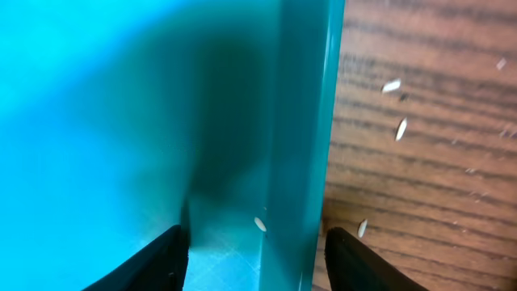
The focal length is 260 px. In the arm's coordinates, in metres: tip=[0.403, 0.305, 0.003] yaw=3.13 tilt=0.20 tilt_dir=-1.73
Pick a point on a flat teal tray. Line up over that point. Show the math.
Flat teal tray: pixel (98, 121)
Where the gripper would land: (255, 234)
Gap right in the picture ≈ -0.057 m
Gap up in the picture ≈ 0.041 m
Picture right, in the arm's axes = (cos(yaw), sin(yaw)) = (cos(3.13), sin(3.13)) = (-1.000, 0.012)
Picture up, in the arm's axes = (-sin(yaw), cos(yaw)) = (-0.012, -1.000)
Move = gap right · picture right + gap up · picture up = -0.057 · (-1.000, 0.012) + 0.041 · (-0.012, -1.000) = (0.057, -0.042) m
New position = tip + move = (0.403, 0.305) + (0.057, -0.042) = (0.460, 0.263) m
Distance to move = √(0.057² + (-0.042)²) = 0.071 m
Lined up before the move (within 0.02 m)? 0.071 ≥ 0.02, so no
